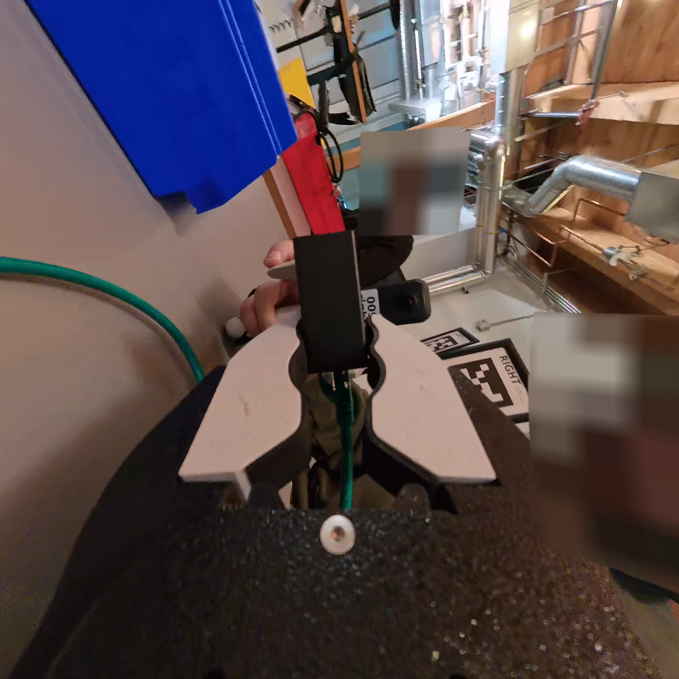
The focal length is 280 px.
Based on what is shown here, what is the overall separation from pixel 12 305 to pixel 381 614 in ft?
0.544

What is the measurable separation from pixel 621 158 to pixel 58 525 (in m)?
4.241

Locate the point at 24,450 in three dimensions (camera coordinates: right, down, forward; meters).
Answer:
(-0.119, 0.042, 0.107)

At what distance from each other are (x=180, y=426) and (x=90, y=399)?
0.099 m

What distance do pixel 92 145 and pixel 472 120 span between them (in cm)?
444.2

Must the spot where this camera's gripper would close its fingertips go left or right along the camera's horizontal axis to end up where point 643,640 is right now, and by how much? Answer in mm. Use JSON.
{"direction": "right", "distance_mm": 281}

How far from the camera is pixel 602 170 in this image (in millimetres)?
2110

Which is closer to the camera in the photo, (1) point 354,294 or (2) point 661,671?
(1) point 354,294

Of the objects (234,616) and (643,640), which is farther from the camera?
(643,640)

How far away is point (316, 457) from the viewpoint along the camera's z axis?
0.448 m

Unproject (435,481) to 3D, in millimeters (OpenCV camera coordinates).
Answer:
(21, 31, 62)

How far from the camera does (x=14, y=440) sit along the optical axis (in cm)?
10.5

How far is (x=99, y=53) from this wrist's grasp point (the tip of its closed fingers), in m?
0.210

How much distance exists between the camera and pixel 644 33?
2275mm

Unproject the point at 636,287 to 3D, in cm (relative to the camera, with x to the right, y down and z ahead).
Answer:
(258.9, -45.2, 248.7)

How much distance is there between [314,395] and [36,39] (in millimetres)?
356

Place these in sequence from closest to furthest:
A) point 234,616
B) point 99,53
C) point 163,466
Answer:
point 234,616
point 163,466
point 99,53

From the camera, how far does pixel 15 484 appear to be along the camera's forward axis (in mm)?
102

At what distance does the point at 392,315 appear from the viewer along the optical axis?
299 millimetres

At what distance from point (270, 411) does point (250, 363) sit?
0.077 ft

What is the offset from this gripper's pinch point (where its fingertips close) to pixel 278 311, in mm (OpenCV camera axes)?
(-53, -14, 107)

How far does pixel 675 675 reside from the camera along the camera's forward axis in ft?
0.817

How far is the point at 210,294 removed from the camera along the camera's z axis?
26.0 centimetres

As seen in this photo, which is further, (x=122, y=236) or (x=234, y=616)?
(x=122, y=236)

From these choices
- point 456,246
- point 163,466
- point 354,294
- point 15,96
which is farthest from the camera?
point 456,246

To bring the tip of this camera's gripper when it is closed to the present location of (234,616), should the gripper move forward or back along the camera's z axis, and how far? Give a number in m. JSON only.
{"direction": "back", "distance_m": 0.103}

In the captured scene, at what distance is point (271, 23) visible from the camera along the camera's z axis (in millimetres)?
4605
